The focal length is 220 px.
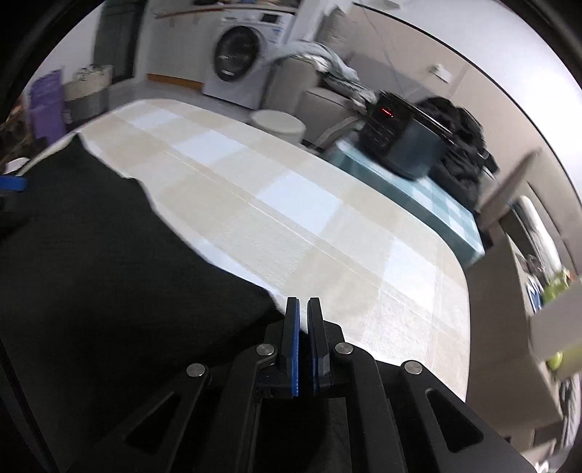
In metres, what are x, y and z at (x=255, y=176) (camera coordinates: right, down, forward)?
(-0.048, -0.081, 0.228)

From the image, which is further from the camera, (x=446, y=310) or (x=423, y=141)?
(x=423, y=141)

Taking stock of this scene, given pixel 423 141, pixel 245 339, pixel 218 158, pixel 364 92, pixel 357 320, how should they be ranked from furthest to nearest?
pixel 364 92, pixel 423 141, pixel 218 158, pixel 357 320, pixel 245 339

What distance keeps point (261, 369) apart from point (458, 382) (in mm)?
217

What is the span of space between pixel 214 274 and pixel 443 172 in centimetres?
86.9

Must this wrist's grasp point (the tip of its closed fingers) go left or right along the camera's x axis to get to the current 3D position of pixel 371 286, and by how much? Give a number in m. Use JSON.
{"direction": "right", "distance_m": 0.063}

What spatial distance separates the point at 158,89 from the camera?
1462 millimetres

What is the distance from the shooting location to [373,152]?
57.8 cm

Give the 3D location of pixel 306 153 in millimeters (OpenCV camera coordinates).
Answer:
(10, -140, 297)

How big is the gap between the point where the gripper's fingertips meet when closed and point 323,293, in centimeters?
4.4

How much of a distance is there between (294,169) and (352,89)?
138.4 cm

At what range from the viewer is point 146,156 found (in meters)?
0.196

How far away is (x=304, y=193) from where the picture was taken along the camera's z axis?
23.6 cm

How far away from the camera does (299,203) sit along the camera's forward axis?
8.76 inches

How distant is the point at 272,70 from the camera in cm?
116.7

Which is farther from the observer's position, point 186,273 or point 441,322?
point 441,322

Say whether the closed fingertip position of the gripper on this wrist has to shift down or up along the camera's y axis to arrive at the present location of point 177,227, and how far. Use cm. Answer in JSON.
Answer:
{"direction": "up", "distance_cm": 5.6}

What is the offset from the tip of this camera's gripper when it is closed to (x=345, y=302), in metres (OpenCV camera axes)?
(0.035, 0.004, 0.042)

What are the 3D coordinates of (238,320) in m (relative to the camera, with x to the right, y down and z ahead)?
(-0.037, 0.042, 0.126)

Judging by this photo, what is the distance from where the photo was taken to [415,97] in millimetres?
1402

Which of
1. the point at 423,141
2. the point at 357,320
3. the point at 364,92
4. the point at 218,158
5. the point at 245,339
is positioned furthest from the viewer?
the point at 364,92

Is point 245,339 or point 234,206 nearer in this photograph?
point 245,339

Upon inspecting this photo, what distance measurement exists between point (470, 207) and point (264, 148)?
856mm

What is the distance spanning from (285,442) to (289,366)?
6.6 cm

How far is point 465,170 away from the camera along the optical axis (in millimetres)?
686

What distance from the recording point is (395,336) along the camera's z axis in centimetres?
16.7

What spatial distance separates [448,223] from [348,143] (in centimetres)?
37.9
